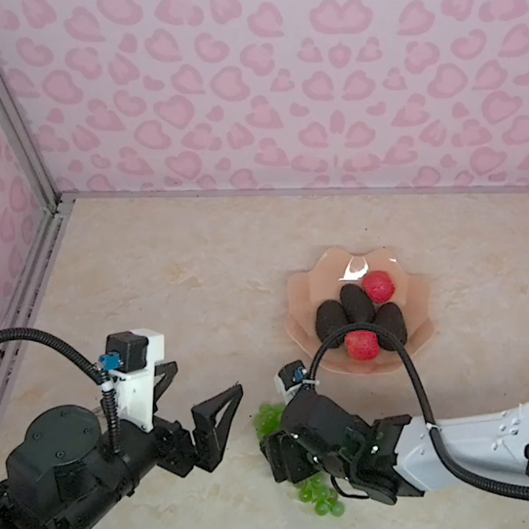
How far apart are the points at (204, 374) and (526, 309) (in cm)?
56.4
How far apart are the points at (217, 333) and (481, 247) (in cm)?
52.2
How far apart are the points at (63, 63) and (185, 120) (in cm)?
22.7
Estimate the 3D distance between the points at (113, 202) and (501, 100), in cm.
78.5
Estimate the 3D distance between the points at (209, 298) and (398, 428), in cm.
50.7
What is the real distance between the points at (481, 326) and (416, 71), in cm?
45.9
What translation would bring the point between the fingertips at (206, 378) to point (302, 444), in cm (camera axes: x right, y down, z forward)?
10.7, 8.5, 3.6
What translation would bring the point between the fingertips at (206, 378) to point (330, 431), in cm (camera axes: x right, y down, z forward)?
13.8, 6.3, 1.3
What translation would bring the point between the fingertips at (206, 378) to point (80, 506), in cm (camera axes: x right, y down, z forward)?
-8.1, 7.5, -15.3
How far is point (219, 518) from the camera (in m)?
0.84
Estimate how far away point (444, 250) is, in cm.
114.4
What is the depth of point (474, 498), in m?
0.85
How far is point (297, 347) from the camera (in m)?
0.95
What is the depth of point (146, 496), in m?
0.85
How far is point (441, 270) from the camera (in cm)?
111.4
